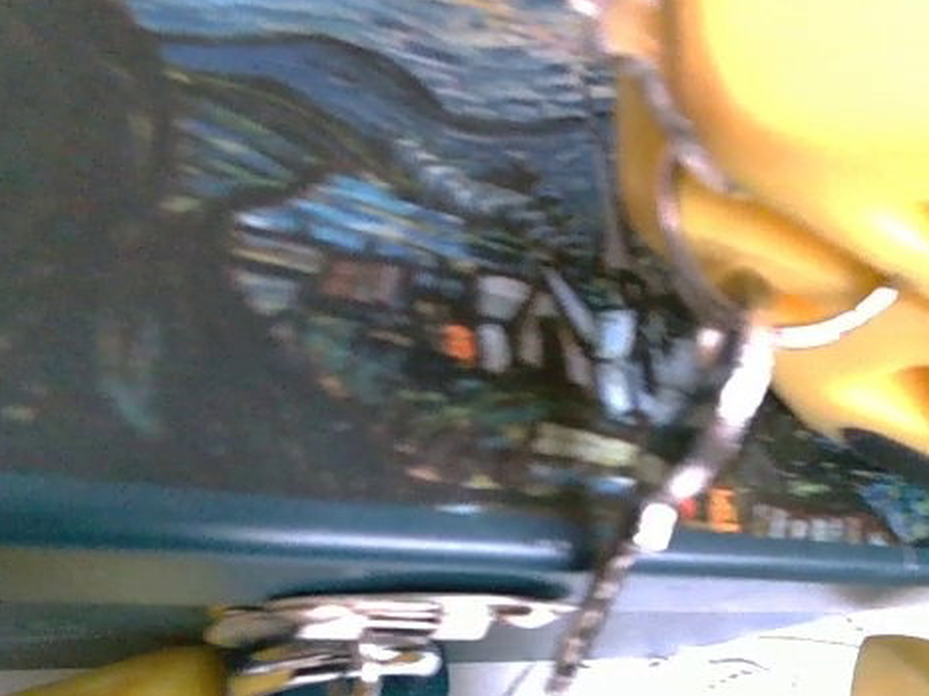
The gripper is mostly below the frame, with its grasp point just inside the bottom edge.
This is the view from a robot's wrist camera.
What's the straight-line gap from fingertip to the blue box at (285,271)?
2.6 in.
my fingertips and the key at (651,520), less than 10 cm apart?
Yes.
